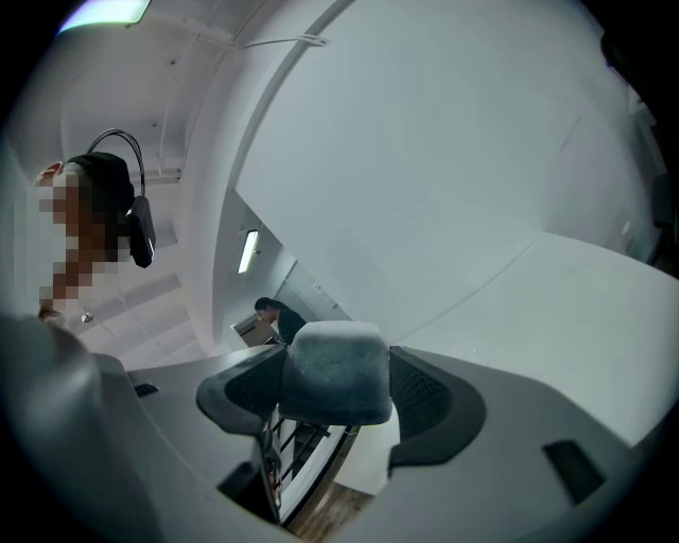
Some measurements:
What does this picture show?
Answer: It shows a wide, rounded view of a white indoor space, with a gripper in the foreground and two people on the left side of the view.
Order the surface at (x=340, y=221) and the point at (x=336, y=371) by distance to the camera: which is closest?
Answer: The point at (x=336, y=371).
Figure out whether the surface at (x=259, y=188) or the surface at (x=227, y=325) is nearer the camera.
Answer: The surface at (x=259, y=188).
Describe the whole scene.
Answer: A gripper with grey parts and black, textured jaws fills the lower part of the view, with a pale grey-blue, rounded piece between the jaws. Behind it are large white surfaces, a white ceiling with lights, and a bit of wooden floor. One person with a pixelated area over them is at the far left near a dark bag-like item, and a dark-haired person in dark clothes is farther back.
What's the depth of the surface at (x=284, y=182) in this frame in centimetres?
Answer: 73.5 cm.
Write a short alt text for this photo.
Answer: A fisheye view past a gripper's dark jaws into a white room with two people in it.
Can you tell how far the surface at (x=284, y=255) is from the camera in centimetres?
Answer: 382.3 cm.
